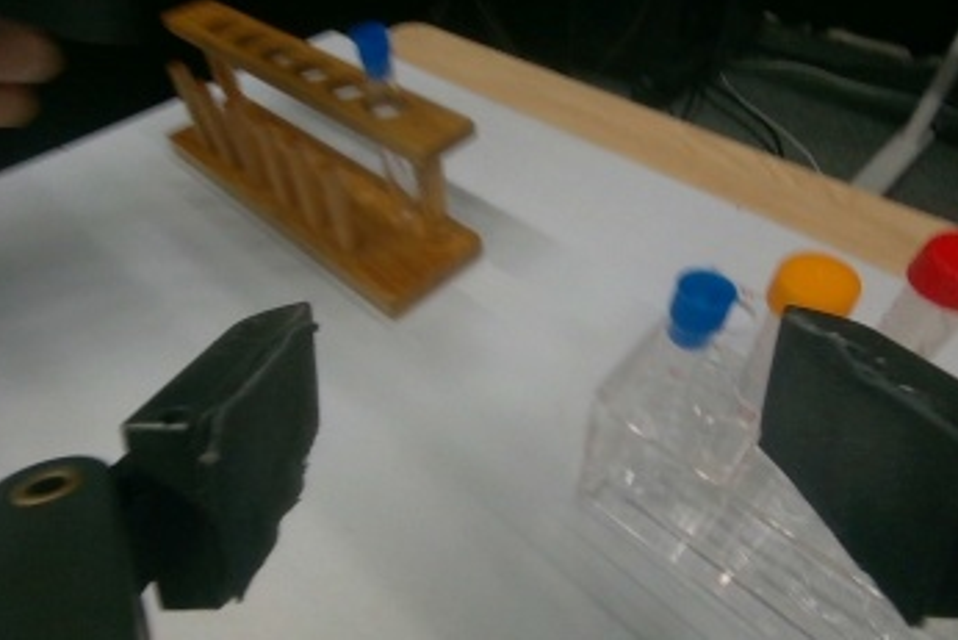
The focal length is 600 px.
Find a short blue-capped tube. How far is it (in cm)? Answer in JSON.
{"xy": [704, 292], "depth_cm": 16.1}
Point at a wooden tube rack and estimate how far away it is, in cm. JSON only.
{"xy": [372, 225], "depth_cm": 34.2}
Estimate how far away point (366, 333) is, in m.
0.308
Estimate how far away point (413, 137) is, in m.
0.274
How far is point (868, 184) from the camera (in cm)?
133.5
